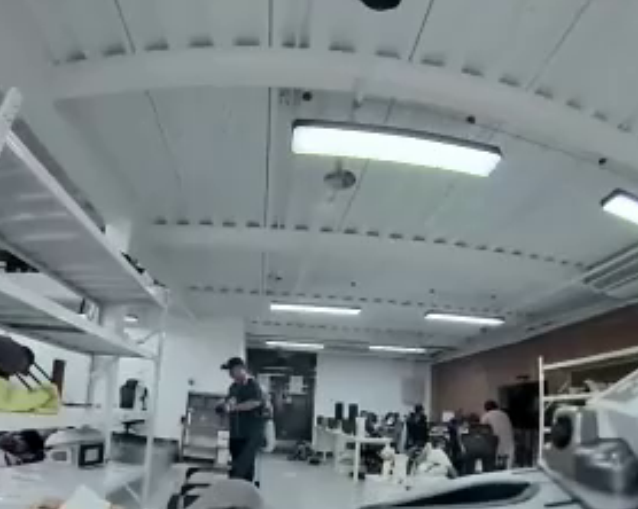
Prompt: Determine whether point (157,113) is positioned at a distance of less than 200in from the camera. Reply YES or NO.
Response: YES

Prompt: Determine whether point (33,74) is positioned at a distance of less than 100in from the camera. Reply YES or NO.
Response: YES

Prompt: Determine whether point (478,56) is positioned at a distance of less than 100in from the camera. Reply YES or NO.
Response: YES

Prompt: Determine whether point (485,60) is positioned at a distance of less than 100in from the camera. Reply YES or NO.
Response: YES

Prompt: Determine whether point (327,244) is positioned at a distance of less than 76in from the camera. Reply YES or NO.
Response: NO

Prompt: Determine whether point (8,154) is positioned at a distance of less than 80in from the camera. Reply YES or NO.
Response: YES

